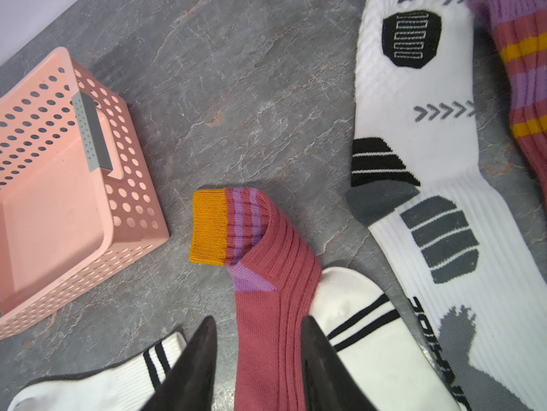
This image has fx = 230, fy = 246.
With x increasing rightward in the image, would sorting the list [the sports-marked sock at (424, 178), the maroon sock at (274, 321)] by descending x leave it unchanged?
yes

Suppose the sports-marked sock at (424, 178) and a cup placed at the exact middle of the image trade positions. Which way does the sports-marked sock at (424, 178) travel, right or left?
left

